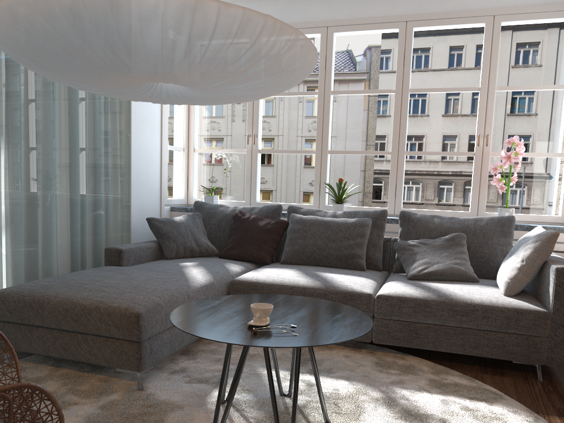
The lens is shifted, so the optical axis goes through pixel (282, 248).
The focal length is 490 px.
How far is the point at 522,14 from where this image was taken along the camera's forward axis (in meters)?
3.87

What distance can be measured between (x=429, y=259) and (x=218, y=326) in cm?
195

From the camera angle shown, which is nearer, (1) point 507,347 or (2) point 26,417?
(2) point 26,417

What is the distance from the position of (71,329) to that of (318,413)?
1285 mm

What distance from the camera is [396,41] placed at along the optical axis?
56315 millimetres

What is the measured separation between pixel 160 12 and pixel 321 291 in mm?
1874

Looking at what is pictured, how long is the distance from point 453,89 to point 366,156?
55.8 meters

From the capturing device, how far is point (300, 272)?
3374 millimetres

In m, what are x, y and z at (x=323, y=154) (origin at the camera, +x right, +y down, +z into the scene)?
(0.38, -0.86, 4.48)

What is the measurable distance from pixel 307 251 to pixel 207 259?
792mm

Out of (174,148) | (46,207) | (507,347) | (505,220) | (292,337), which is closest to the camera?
(292,337)

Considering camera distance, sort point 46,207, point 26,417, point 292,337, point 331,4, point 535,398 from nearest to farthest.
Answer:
point 26,417
point 292,337
point 535,398
point 46,207
point 331,4

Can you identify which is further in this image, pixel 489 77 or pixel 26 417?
pixel 489 77

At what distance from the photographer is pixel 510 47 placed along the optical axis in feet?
166

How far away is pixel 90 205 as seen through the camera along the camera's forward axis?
3606 mm

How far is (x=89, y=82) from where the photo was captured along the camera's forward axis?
2183mm

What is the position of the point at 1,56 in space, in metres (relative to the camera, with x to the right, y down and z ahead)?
(-1.61, -1.10, 2.81)

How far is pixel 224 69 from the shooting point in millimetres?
1972

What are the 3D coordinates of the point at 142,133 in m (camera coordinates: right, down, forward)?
(-1.19, -0.98, 4.16)

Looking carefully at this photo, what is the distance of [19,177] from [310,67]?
1.93m

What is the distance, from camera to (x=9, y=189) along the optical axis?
115 inches

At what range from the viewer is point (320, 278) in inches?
126

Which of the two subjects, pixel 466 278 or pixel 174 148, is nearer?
pixel 466 278
